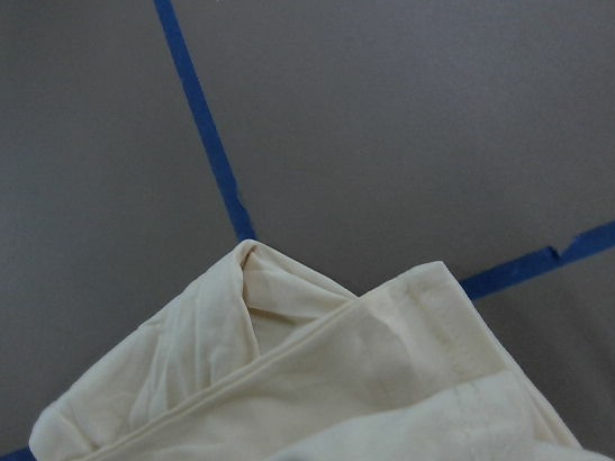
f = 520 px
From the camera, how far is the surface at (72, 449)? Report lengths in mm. I'd say 252 mm.
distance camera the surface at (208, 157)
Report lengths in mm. Roughly 277 mm from the viewpoint.
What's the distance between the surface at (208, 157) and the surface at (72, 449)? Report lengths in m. Just about 0.16 m.
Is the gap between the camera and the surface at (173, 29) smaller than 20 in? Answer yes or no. yes
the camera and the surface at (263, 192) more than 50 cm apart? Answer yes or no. no
